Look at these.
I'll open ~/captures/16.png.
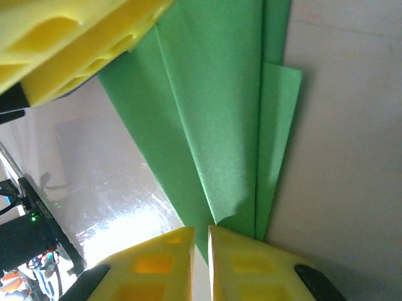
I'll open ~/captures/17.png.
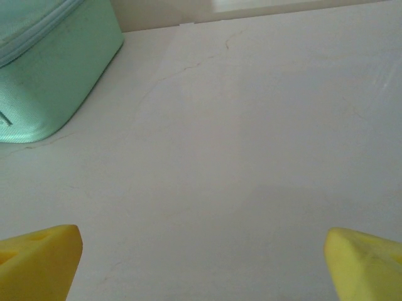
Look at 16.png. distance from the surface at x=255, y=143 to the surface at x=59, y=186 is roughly 24 cm
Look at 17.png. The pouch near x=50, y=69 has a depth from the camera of 23 cm.
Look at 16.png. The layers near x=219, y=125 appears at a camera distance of 7 cm.
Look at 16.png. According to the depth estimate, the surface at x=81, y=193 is 20 cm from the camera.
